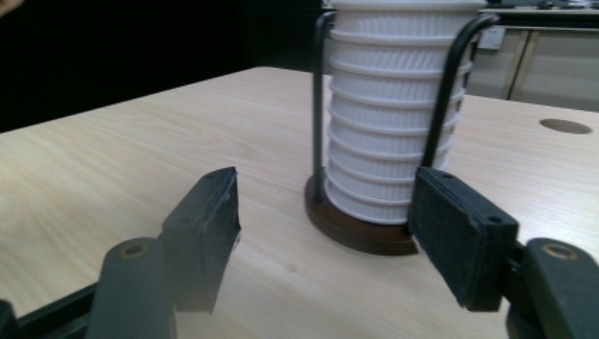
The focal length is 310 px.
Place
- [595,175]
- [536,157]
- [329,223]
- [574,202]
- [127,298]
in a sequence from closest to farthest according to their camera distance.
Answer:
[127,298] → [329,223] → [574,202] → [595,175] → [536,157]

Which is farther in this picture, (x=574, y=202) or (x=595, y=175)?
(x=595, y=175)

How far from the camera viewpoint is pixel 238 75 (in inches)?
24.20

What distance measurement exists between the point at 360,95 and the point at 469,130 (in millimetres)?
256

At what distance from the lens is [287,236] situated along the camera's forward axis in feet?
0.659

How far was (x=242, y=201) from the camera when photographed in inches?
9.31

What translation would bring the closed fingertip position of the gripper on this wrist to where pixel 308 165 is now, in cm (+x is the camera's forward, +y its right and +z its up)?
(17.3, 0.0, 0.9)

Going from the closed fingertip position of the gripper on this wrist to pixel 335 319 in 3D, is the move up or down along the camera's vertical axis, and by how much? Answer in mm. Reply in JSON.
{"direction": "down", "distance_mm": 67}

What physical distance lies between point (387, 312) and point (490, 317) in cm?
5.0

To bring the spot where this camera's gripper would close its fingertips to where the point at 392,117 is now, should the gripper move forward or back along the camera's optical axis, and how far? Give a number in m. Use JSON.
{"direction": "forward", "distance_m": 0.048}

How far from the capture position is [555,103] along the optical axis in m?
1.327

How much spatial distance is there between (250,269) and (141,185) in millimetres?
139

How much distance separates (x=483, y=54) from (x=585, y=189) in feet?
4.577

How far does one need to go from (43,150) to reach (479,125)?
493 mm

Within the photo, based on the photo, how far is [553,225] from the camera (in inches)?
8.21

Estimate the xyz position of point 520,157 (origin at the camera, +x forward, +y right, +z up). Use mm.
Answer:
(297, 216, 11)

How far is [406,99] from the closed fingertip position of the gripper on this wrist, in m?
0.074

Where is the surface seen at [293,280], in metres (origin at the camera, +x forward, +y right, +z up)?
(0.170, -0.003, -0.062)

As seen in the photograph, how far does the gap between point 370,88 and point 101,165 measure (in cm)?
26.2

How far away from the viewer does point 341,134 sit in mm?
183

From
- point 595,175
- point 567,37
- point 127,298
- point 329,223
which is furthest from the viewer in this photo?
point 567,37

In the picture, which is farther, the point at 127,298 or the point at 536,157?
the point at 536,157

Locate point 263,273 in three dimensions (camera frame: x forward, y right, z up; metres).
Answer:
(0.174, -0.020, -0.059)

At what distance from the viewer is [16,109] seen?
638mm

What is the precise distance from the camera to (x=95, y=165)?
28.8cm

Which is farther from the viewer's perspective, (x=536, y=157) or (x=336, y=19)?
(x=536, y=157)

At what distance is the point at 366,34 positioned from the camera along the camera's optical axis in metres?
0.148
